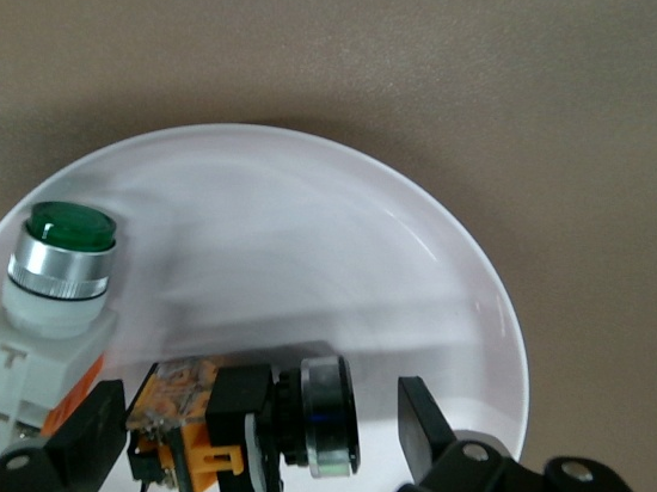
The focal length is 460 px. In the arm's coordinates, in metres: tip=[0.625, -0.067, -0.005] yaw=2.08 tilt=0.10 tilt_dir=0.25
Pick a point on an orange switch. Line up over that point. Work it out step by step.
Orange switch: at (247, 419)
Where the gripper would land: (261, 386)
Gap right in the picture ≈ -0.001 m
Gap up in the picture ≈ 0.010 m, after correcting for the viewing angle (in raw pixels, the point is below the landing spot)
Picture right, in the arm's axes = (cos(yaw), sin(yaw)) = (cos(2.08), sin(2.08)) = (-0.487, 0.873)
Picture up, in the arm's axes = (-sin(yaw), cos(yaw)) = (-0.873, -0.487)
Move = gap right · picture right + gap up · picture up = -0.001 · (-0.487, 0.873) + 0.010 · (-0.873, -0.487) = (-0.008, -0.006) m
Target = tip + move = (0.625, -0.067) + (-0.008, -0.006) = (0.617, -0.073) m
Distance to move = √((-0.008)² + (-0.006)²) = 0.010 m
Already lined up (within 0.02 m)? 0.010 < 0.02, so yes
